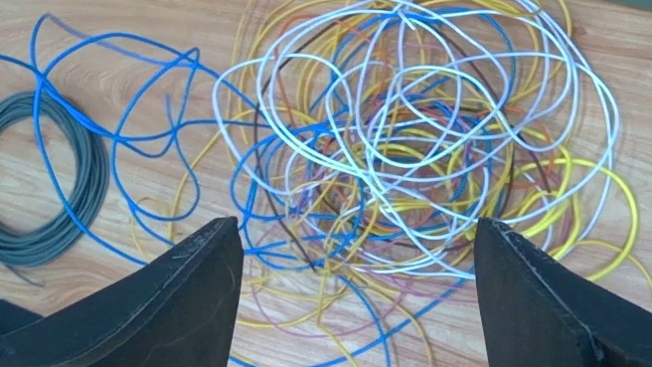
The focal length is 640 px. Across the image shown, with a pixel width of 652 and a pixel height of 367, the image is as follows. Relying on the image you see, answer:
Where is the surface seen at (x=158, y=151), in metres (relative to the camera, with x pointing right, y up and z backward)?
(-0.112, 0.022, -0.437)

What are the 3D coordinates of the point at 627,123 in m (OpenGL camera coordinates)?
(0.164, 0.033, -0.339)

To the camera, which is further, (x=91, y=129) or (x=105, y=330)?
(x=91, y=129)

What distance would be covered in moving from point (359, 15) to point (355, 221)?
129 millimetres

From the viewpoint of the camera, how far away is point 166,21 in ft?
1.468

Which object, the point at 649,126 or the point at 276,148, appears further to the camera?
the point at 276,148

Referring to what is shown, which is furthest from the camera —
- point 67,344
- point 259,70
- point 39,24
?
point 39,24

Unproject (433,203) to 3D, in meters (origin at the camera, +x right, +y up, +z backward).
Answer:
(0.059, -0.011, -0.347)

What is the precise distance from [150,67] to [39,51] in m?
0.100

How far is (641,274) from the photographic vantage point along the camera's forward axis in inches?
12.92

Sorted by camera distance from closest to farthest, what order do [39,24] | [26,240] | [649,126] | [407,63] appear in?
1. [649,126]
2. [407,63]
3. [26,240]
4. [39,24]

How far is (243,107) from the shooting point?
0.419 meters

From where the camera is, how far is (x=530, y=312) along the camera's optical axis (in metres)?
0.097

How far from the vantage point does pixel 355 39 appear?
1.301ft

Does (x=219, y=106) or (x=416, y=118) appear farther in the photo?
(x=219, y=106)

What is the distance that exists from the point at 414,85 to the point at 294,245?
12.1 centimetres

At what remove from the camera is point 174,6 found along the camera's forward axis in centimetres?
44.7

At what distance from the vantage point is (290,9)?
1.364ft

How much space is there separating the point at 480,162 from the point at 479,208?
0.026 meters

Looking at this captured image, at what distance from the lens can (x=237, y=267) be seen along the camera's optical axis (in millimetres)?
148

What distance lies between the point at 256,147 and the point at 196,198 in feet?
0.176

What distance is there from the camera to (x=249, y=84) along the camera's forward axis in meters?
0.420

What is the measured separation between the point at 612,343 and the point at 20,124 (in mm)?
485
